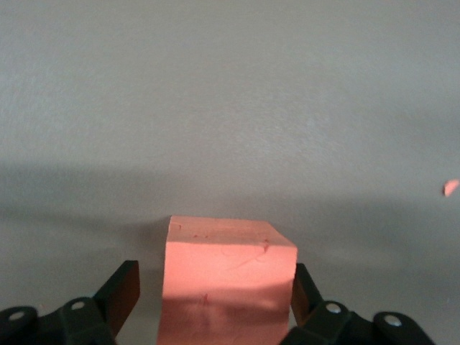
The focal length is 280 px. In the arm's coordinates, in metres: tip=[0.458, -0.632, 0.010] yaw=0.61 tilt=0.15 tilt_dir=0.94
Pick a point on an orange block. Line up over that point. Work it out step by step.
Orange block: at (226, 276)
Where the gripper would land: (214, 280)
Error right in the image ≈ 0.003 m
Error up in the image ≈ 0.020 m
Image right, in the arm's axes = (cos(yaw), sin(yaw)) = (cos(0.61), sin(0.61)) = (0.820, 0.573)
Image up, in the arm's axes = (-sin(yaw), cos(yaw)) = (-0.573, 0.820)
Move = error right · image right + error up · image up = 0.003 · (0.820, 0.573) + 0.020 · (-0.573, 0.820) = (-0.009, 0.018) m
Target = tip + move = (0.458, -0.632) + (-0.009, 0.018) = (0.449, -0.614) m
Length of the move = √((-0.009)² + 0.018²) = 0.02012 m
Lined up to begin with (within 0.02 m)? 0.02012 ≥ 0.02, so no
